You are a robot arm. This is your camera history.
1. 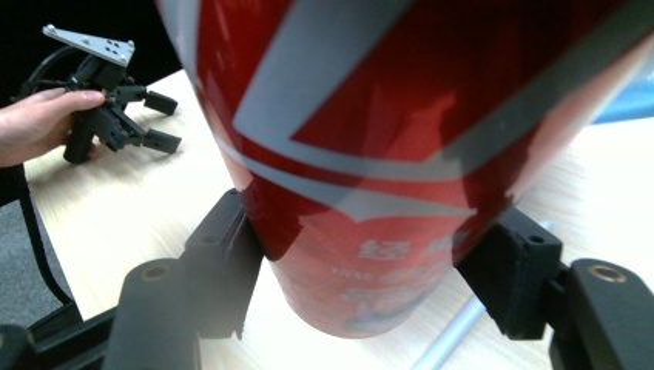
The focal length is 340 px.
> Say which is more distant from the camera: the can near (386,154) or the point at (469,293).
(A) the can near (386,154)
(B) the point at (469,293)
B
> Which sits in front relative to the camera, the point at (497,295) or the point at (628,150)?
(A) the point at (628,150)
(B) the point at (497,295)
B
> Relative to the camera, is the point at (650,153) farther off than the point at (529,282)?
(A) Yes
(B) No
A
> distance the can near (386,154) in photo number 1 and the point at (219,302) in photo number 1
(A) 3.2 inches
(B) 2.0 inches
B
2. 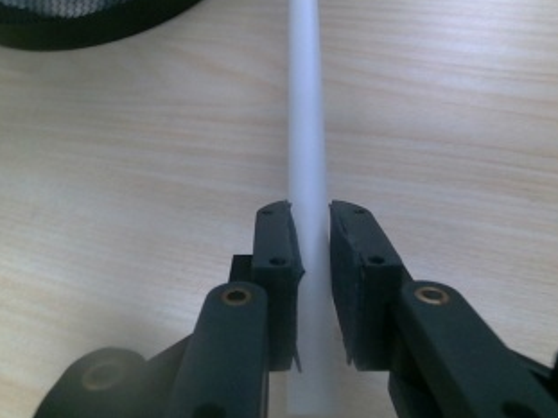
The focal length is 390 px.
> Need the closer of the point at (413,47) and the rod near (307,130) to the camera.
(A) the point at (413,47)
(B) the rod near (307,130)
B
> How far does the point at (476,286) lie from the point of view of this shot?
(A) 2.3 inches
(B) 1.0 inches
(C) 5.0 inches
C
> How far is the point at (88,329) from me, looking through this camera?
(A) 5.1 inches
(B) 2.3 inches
A
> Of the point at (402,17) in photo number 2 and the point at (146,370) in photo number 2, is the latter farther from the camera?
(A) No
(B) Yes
A
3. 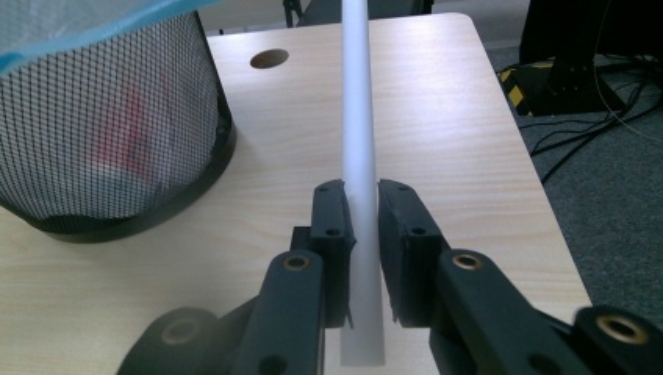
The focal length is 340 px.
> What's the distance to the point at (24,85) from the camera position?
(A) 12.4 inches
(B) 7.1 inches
B
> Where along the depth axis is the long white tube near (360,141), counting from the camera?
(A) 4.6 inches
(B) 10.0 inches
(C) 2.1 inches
A
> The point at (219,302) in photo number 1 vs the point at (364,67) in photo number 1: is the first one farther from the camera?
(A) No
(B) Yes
B
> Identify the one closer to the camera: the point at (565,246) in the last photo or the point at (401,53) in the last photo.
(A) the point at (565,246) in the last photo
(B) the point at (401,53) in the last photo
A
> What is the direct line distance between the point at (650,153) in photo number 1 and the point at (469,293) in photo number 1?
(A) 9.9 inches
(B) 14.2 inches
A
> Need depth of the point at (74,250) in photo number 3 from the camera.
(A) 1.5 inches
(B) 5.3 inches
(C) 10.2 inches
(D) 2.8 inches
C
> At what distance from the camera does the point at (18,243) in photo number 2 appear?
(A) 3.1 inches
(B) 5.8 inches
B
